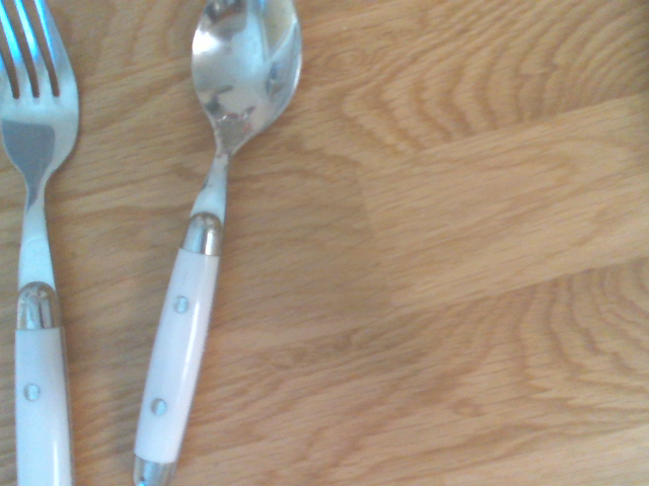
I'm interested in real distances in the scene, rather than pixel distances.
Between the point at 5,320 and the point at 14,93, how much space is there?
0.075 meters

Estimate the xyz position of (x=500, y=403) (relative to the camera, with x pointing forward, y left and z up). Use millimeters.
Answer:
(199, -56, -53)

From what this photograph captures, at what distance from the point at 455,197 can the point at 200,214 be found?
0.082 m

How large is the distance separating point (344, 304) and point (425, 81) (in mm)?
78

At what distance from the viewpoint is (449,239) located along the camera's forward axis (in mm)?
201

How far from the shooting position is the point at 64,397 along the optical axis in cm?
19.0

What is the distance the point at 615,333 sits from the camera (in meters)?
0.198

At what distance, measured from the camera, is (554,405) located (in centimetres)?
19.8

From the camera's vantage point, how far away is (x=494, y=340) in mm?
199

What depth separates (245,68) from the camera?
19.2 cm

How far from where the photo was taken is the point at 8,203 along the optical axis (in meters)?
0.206

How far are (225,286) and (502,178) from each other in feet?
0.319

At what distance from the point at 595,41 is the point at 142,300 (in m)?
0.170

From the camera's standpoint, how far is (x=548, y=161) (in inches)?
7.90

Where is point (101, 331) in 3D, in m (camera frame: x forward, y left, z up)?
(0.203, 0.073, -0.031)

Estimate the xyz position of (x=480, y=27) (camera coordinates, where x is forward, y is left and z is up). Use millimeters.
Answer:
(203, -50, 69)

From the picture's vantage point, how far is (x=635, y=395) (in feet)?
0.647

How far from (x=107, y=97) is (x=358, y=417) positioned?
0.134m
